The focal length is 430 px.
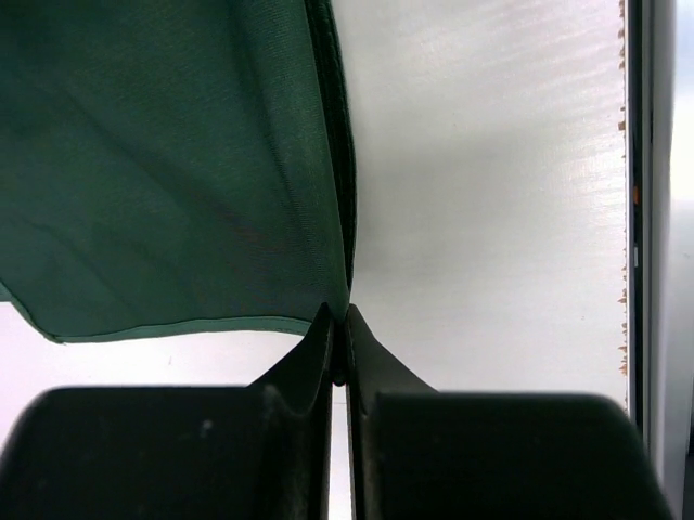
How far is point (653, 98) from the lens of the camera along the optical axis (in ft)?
0.37

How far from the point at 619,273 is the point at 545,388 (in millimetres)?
60

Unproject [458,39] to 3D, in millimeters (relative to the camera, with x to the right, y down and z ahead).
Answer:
(31, -63, 119)

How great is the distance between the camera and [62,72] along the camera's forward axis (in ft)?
0.51

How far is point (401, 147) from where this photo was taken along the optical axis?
0.457 feet

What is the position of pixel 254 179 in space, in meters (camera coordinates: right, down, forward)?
(-0.035, -0.031, 0.157)

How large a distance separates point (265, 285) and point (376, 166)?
0.07 m

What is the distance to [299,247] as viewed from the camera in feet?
0.55

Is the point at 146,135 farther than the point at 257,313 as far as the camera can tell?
No

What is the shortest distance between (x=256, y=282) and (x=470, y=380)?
0.333ft

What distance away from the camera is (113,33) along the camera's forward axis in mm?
143

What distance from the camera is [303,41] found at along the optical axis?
0.13m

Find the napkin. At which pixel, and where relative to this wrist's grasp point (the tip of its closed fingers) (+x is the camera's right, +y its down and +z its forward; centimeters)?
(164, 163), offset (-6.8, -5.7, 1.6)

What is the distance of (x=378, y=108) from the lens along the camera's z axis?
0.442ft

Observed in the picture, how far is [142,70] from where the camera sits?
0.15 meters

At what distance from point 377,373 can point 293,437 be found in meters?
0.04

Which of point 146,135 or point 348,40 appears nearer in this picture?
point 348,40
